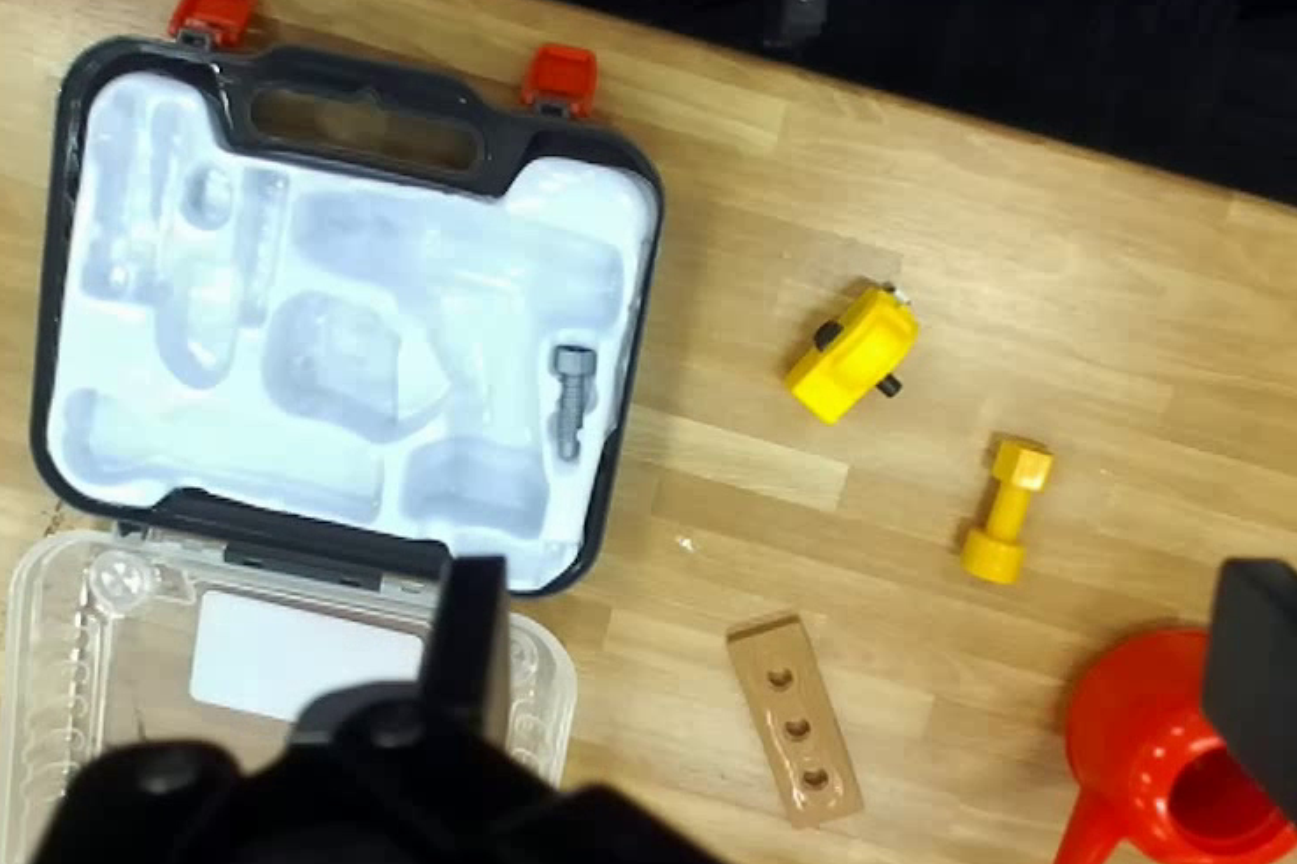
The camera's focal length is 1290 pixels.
> Could you figure out which of the yellow tape measure at (855,357) and the flat white rectangle at (300,655) is farther away?
The flat white rectangle
> How far does the yellow bolt at (1004,518) lie from the point of view of this shot (centimeters)?
62.9 cm
> How wide should I open the fingers to get around the yellow tape measure at (855,357) (centimeters)?
4.6 cm
> Could you estimate how far the box at (343,353) is from the camera (centimeters)?
61.2 cm
